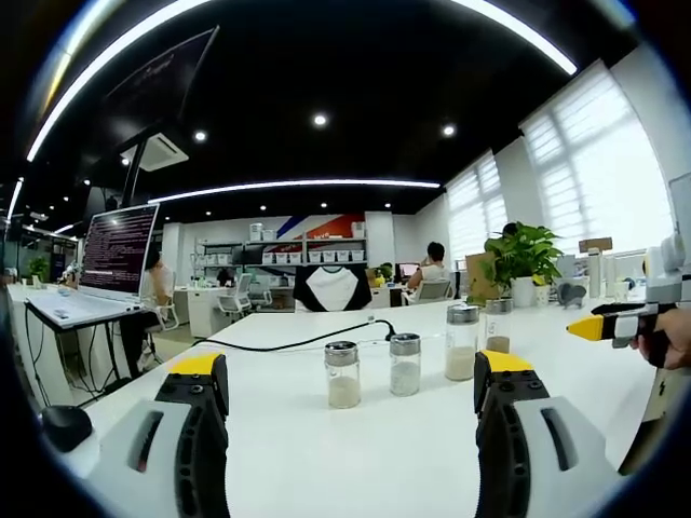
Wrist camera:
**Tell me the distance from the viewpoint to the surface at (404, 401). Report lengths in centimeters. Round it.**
26 centimeters.

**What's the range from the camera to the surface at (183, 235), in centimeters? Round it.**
It's 479 centimeters away.

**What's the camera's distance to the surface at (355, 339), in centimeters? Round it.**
61 centimeters or so.

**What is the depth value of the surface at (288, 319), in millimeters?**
Approximately 948 millimeters.

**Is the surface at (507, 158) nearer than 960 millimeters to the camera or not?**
nope

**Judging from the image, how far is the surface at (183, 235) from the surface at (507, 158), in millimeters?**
Approximately 7090 millimeters.

